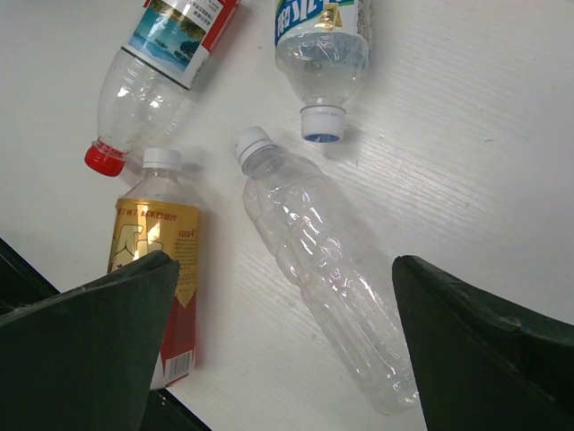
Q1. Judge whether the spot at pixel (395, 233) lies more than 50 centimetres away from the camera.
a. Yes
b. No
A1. b

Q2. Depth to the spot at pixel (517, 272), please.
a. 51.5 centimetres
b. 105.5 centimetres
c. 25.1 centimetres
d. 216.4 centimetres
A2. c

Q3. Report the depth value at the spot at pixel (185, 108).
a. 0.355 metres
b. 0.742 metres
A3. a

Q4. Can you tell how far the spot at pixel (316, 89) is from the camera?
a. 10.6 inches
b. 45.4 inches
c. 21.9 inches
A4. a

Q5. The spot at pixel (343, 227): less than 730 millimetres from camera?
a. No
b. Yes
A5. b

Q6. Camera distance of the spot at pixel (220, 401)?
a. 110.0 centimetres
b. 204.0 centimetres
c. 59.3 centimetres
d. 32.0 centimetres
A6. d

